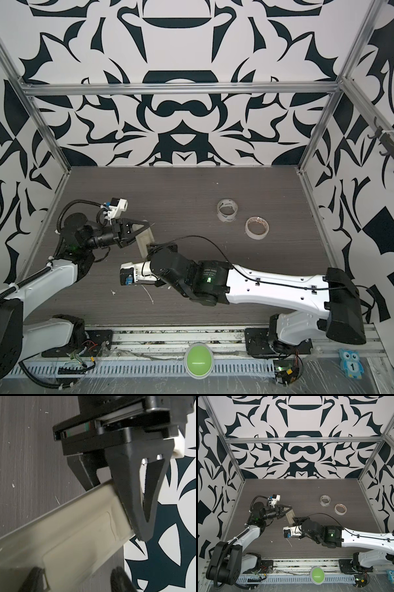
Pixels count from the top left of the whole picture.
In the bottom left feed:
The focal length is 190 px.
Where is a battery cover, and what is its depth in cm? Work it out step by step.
Location: (78, 557)
Edges: (41, 516), (78, 586)
Span in the image = sqrt((78 - 41)**2 + (586 - 516)**2) = 79 px
True span ~ 4.5 cm
Distance = focal length * true span / span in the image = 190 * 4.5 / 79 = 10.8 cm
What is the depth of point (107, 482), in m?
0.150
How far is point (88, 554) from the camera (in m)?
0.119
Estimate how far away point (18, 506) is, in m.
0.345
